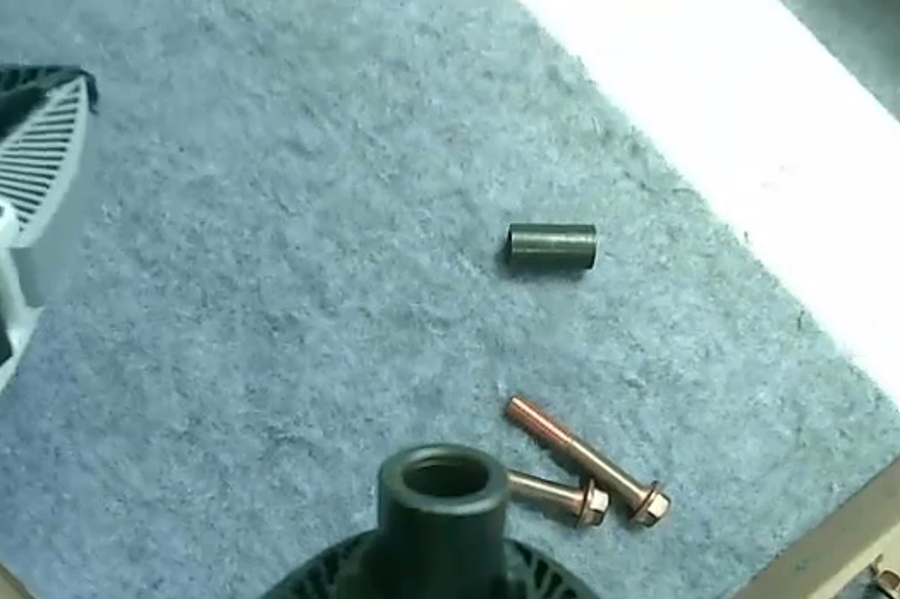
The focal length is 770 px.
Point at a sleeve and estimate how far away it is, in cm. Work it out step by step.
Position in the image: (442, 515)
Edge pixels: (367, 569), (503, 577)
Apparent span = √((503 − 367)² + (577 − 569)²) = 136 px
Real span ≈ 1.9 cm
Depth = focal length × real span / apparent span = 770 × 1.9 / 136 = 10.8 cm
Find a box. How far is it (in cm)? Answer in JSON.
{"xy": [802, 592], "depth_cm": 26.8}
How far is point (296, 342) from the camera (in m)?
0.308
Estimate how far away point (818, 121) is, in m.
0.334
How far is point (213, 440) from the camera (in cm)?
30.2
